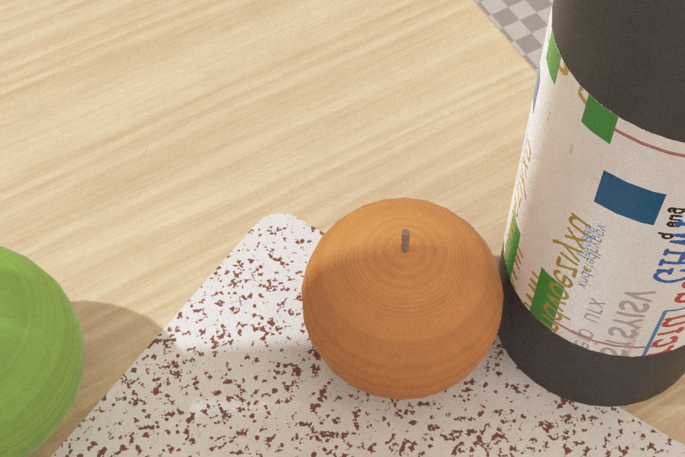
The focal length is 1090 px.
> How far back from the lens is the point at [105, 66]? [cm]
46.8
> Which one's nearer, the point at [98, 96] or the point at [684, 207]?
point at [684, 207]
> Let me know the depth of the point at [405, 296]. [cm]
33.6
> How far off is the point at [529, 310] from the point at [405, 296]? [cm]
4.6
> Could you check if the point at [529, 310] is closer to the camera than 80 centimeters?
yep
